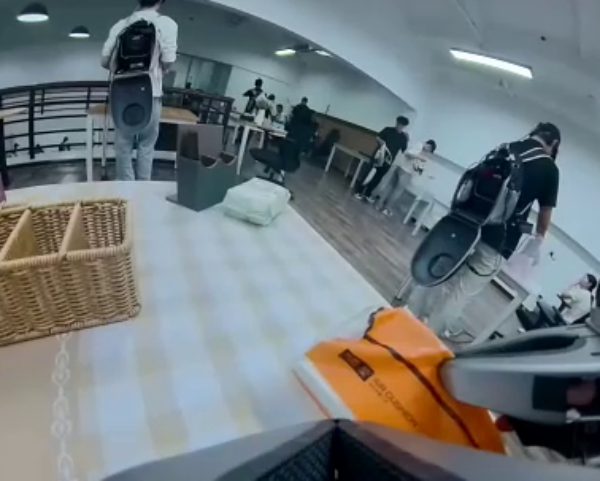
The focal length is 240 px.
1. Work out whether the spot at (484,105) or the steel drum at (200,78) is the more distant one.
I can't tell, because I don't see any steel drum.
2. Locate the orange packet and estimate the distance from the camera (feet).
(384,375), 0.4 feet
